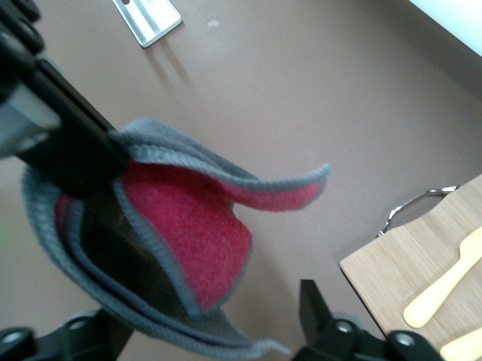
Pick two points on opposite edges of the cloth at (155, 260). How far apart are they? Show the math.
Physical size: about 7.3 cm
Edge pixels: (138, 329), (188, 137)
Size in pixels = sqrt((188 - 138)^2 + (329 - 137)^2) = 198 px
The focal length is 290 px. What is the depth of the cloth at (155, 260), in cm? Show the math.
Depth = focal length * physical size / size in pixels = 290 * 7.3 / 198 = 10.7 cm
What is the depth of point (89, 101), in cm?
58.7
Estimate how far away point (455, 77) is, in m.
0.404
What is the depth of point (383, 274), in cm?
34.5
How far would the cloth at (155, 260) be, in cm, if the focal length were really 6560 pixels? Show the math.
Depth = focal length * physical size / size in pixels = 6560 * 7.3 / 198 = 241.9 cm
